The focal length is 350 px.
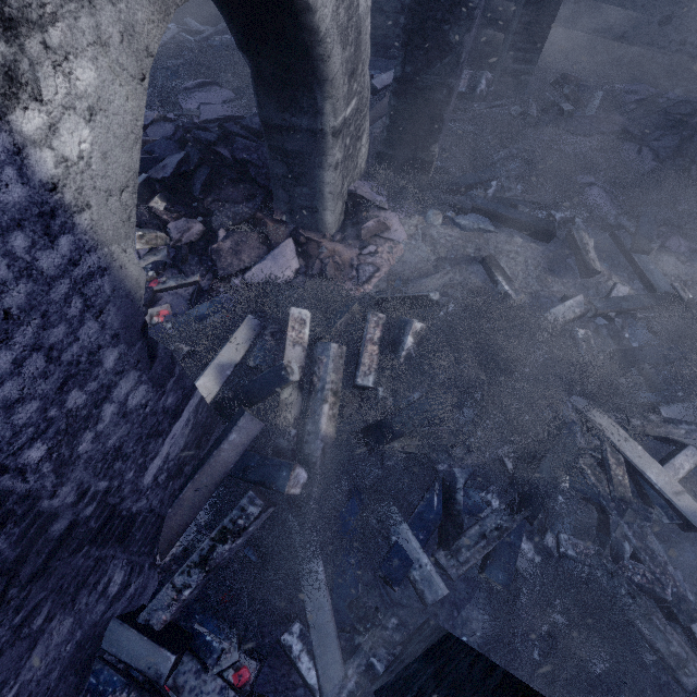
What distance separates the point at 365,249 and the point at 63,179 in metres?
3.71

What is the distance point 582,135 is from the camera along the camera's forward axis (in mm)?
6059

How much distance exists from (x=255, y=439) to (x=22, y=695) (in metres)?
1.89

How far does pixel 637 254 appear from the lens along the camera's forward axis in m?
4.92

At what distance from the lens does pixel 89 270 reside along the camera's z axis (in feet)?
4.71

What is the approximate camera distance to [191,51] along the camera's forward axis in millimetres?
7320

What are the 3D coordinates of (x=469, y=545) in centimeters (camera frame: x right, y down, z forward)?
(101, 163, 290)

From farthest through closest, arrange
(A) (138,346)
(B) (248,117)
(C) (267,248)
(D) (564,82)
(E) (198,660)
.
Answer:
(D) (564,82), (B) (248,117), (C) (267,248), (E) (198,660), (A) (138,346)

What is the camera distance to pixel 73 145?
4.11 ft

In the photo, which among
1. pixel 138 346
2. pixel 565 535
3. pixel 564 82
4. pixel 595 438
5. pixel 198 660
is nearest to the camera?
pixel 138 346

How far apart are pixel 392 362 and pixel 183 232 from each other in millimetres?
3301

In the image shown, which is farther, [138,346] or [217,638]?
[217,638]

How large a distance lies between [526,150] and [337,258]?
4.05 meters

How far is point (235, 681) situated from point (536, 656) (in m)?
2.21

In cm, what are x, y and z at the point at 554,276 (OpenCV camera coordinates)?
(287, -101, 484)

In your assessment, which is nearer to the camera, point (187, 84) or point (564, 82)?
point (187, 84)

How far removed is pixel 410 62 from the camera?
184 inches

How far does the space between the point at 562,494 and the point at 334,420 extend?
2.07 meters

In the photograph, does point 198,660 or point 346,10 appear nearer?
point 198,660

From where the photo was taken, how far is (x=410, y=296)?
419 centimetres

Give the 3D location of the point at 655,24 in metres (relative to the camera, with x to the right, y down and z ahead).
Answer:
(6.26, -6.61, 7.11)

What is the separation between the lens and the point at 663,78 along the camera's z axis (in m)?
7.77

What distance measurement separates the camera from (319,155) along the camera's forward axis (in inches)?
153
